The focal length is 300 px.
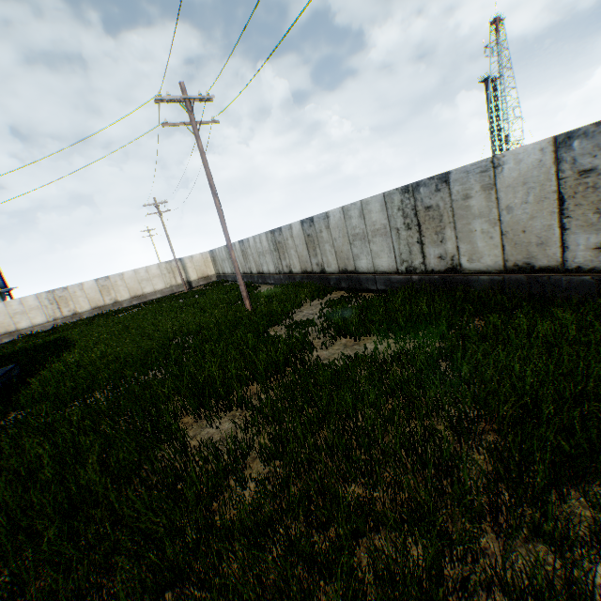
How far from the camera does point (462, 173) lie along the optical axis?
8.03m

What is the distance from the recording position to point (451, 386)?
5.00m

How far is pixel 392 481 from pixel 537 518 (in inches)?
51.8

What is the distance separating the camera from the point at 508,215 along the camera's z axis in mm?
7414

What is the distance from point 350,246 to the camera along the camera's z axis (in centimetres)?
1298

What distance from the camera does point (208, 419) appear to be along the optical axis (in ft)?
20.3

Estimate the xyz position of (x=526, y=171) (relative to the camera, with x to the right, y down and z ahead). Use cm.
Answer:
(513, -293, 682)

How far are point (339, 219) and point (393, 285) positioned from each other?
12.6ft

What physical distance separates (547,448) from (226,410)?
17.1 ft

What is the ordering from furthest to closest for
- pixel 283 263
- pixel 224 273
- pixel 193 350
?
pixel 224 273 → pixel 283 263 → pixel 193 350

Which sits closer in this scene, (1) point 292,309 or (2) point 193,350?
(2) point 193,350

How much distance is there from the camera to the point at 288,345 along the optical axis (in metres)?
8.38

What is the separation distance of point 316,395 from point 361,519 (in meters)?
2.75

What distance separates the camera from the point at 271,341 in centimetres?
948

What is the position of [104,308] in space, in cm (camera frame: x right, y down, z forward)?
(-2045, 83, 3139)

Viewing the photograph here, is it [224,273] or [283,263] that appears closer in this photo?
[283,263]

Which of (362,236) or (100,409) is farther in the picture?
(362,236)

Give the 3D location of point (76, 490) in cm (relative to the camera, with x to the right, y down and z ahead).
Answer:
(-326, 277, 438)

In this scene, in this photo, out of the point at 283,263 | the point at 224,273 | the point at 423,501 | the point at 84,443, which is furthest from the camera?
the point at 224,273

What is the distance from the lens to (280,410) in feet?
18.0

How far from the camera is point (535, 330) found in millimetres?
5289

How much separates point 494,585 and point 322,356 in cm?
547

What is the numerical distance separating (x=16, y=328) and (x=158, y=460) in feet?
110
